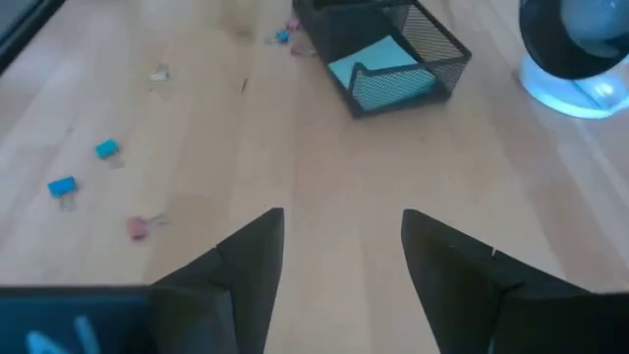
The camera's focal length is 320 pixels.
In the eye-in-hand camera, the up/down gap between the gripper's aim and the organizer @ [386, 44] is 6.7cm up.
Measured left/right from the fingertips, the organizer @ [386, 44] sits 6.8cm right.
